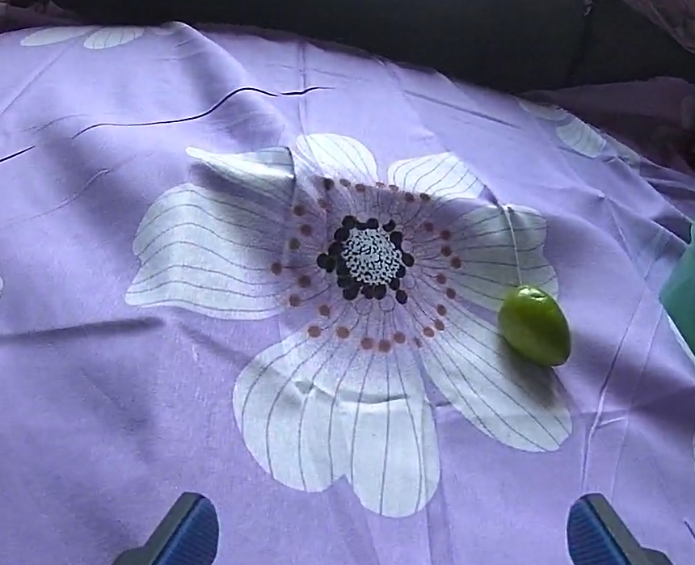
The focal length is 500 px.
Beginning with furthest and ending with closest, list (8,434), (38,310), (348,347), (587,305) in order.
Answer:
(587,305) → (348,347) → (38,310) → (8,434)

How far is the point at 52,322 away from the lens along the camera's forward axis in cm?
17.0

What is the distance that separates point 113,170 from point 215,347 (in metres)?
0.130

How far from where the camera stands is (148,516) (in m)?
0.119

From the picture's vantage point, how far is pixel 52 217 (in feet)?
0.736

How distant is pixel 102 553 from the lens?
4.30 inches

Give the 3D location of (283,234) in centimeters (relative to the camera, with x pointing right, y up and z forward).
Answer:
(-3.1, 2.3, 23.9)

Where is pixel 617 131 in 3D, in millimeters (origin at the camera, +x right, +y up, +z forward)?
(370, 229, 606)

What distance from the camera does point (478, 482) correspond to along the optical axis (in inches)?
7.23

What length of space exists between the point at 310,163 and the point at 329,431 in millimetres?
145

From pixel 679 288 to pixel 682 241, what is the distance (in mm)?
167

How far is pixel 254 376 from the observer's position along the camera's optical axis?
0.600 feet

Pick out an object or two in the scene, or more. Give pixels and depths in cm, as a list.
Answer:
- cloth (74, 405): 14.4 cm
- green fruit (535, 326): 23.1 cm

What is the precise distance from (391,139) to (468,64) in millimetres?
301

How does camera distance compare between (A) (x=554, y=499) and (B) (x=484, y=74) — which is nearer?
(A) (x=554, y=499)

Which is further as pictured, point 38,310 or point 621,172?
point 621,172

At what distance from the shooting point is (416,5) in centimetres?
52.9

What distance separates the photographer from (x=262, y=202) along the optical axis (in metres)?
0.241
